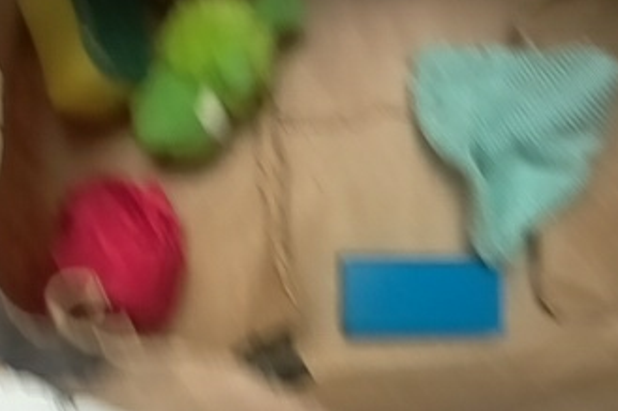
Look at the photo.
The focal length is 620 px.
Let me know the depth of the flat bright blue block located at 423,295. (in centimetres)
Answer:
23.7
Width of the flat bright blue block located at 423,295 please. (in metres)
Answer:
0.031
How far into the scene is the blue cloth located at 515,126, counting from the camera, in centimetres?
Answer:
22.5
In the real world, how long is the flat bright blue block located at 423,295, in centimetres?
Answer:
6.2
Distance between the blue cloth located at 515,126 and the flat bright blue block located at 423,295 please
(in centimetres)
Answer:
7.1
